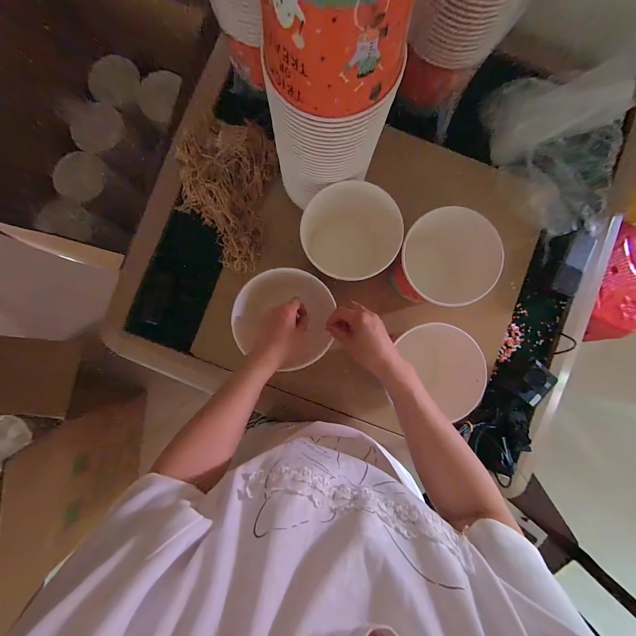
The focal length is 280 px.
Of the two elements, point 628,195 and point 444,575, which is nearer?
point 444,575

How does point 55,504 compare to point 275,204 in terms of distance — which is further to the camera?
point 55,504

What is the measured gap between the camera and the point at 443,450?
13.72 inches

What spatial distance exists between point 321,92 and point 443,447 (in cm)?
42.5

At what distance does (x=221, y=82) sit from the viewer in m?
0.584

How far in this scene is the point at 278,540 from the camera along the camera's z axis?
217 mm

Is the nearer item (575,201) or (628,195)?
(575,201)

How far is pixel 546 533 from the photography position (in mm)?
910

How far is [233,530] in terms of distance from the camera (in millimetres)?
226

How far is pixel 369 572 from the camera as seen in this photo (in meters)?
0.209

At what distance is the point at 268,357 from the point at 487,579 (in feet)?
1.055

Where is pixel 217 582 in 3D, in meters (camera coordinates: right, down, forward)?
(-0.066, 0.174, 0.187)

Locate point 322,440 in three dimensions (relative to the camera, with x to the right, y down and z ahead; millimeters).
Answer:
(6, 172, 399)

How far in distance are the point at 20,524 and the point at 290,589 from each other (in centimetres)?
90.5

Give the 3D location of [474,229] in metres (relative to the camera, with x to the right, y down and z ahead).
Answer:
(0.256, -0.144, 0.467)

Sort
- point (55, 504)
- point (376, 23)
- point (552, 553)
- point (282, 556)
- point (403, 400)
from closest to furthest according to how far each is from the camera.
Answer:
1. point (282, 556)
2. point (376, 23)
3. point (403, 400)
4. point (55, 504)
5. point (552, 553)

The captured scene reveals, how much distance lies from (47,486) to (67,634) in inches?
32.93

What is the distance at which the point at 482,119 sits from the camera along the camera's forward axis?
1.951 ft

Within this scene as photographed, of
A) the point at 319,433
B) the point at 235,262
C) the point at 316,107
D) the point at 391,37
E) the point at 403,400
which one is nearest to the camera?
the point at 391,37

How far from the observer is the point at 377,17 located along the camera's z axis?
0.771 feet

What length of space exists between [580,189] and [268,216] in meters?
0.636

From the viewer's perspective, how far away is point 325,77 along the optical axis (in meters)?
0.280

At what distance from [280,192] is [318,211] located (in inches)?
6.64
